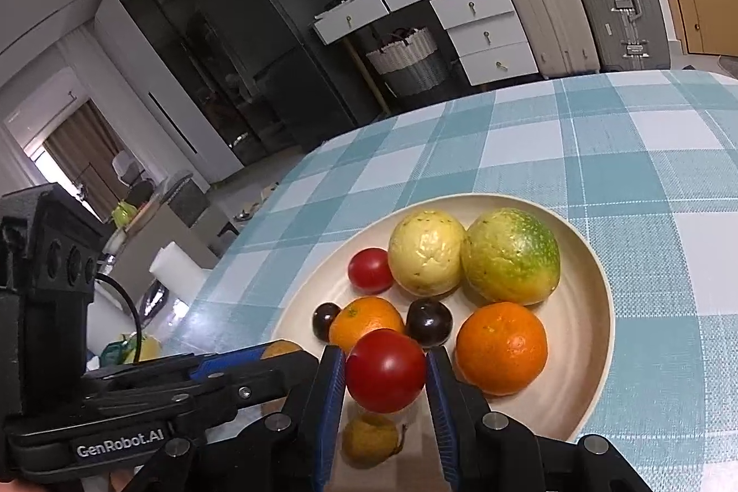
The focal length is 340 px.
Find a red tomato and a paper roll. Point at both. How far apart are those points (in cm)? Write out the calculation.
Red tomato: at (385, 370), depth ≈ 12.4 cm
Paper roll: at (173, 268), depth ≈ 57.8 cm
Offset across the image ≈ 42.0 cm
Depth offset = 57.8 − 12.4 = 45.4 cm
Distance = √(offset across the image² + depth offset²) = √(42.0² + 45.4²) = 61.8 cm
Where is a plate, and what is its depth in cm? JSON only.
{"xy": [406, 487], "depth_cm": 15.0}
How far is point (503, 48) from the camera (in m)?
1.476
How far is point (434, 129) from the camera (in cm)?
42.8
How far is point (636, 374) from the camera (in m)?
0.135
